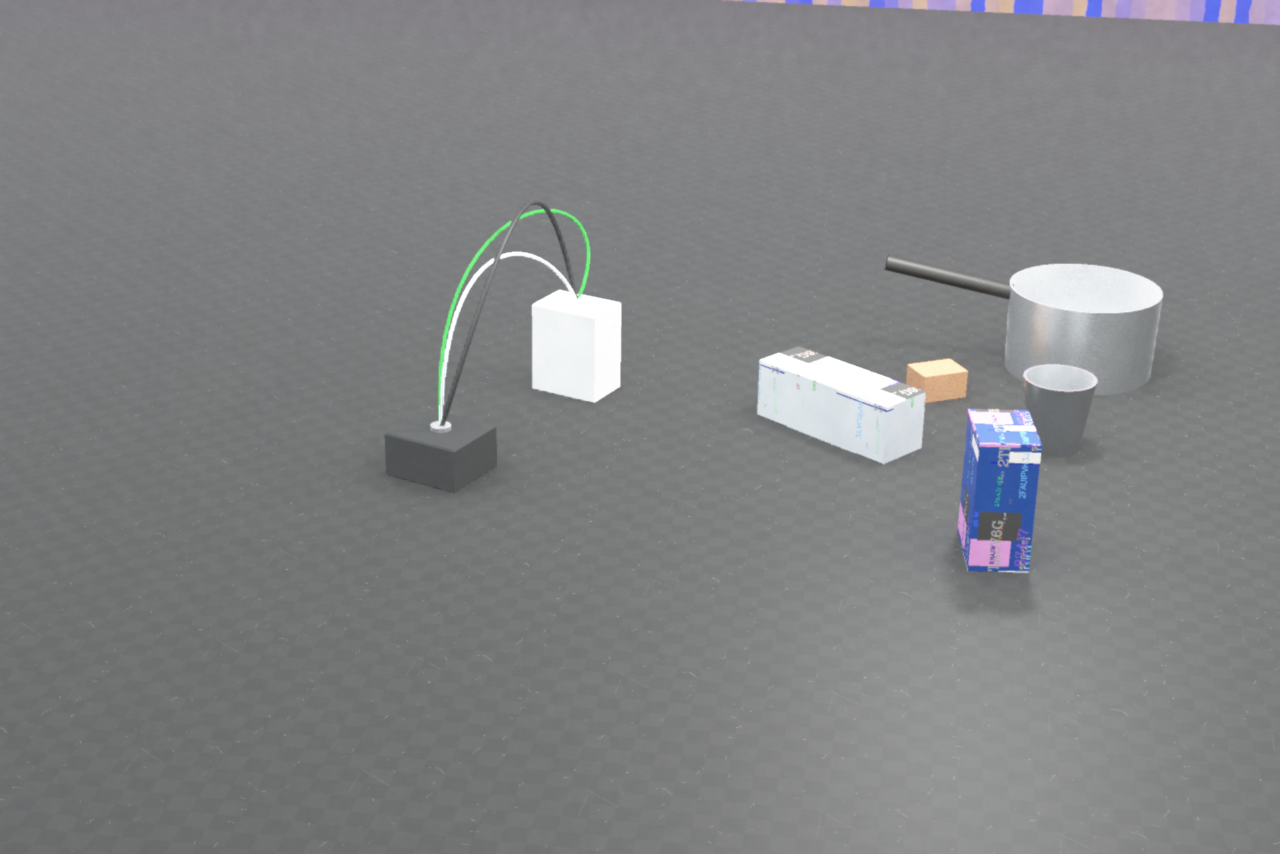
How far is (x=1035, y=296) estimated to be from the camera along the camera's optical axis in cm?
275.4

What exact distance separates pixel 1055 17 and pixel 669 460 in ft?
9.388

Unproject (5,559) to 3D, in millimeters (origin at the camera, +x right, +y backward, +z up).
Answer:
(-677, -2134, -141)

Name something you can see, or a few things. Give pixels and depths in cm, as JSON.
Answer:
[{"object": "pot", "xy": [1066, 331], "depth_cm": 259.0}]

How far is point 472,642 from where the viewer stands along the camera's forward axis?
1986 millimetres

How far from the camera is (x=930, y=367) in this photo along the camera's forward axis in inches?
102.17

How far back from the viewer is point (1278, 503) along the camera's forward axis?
2318 millimetres

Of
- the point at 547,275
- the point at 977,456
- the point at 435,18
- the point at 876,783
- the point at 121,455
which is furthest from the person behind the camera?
the point at 435,18

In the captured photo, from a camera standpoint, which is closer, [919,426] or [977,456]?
[977,456]

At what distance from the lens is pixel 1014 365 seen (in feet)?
8.761

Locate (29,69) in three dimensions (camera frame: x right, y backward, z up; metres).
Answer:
(-1.282, -4.199, 0.751)

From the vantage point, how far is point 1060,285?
2760 mm

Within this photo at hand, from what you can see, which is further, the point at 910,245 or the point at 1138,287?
the point at 910,245

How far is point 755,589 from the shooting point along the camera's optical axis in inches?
82.66

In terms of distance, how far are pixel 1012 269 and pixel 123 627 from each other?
1604 millimetres

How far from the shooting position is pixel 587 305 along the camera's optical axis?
255.4 cm

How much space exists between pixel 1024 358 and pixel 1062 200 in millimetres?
875

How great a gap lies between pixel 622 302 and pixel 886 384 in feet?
1.960
